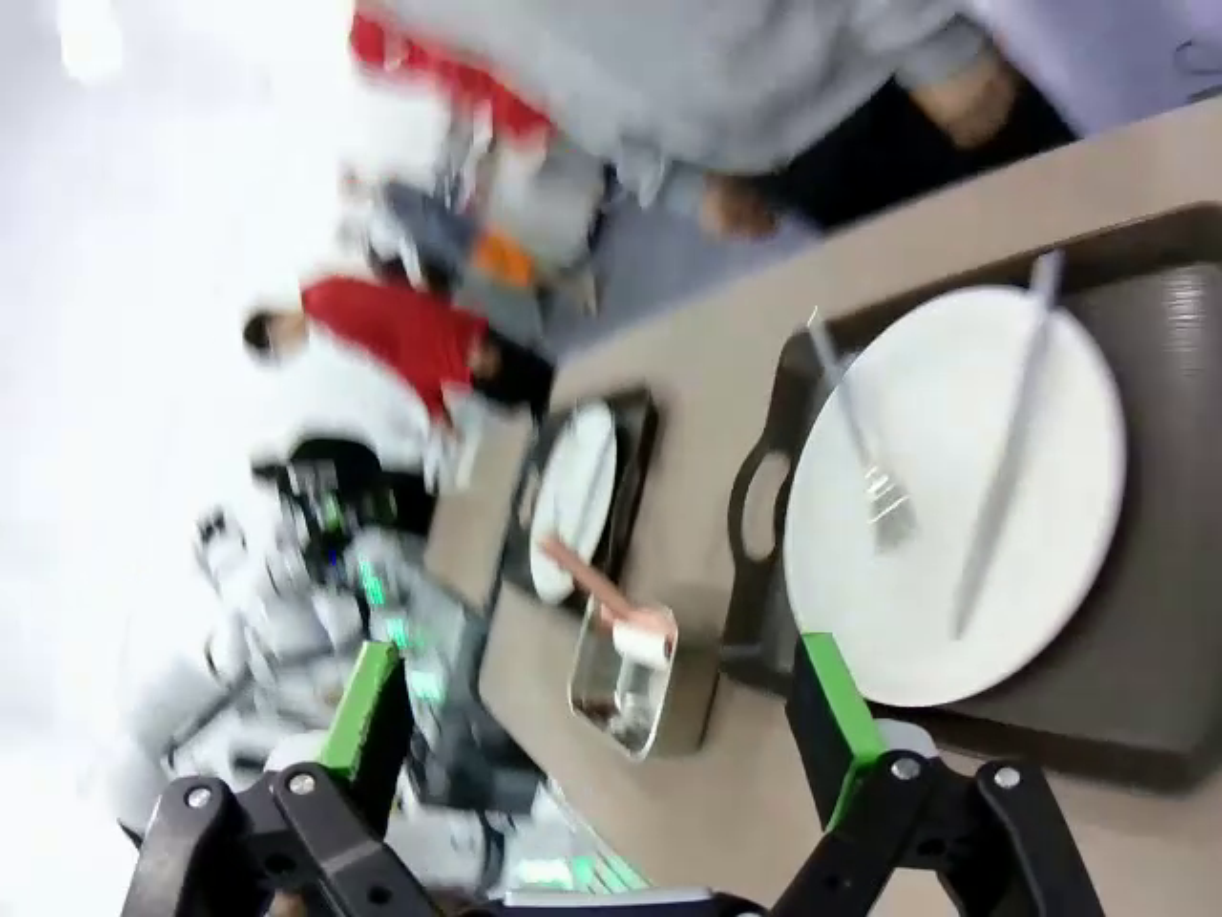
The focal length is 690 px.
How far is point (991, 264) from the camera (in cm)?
39.3
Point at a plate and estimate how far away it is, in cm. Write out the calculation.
Location: (579, 476)
Edge pixels: (548, 602), (598, 402)
Size in pixels = √((598 - 548)² + (602 - 402)²) = 206 px
True size ≈ 27.6 cm
Distance = focal length × true size / size in pixels = 690 × 27.6 / 206 = 92.4 cm
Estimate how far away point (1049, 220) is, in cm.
36.4
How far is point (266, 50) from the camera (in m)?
3.81
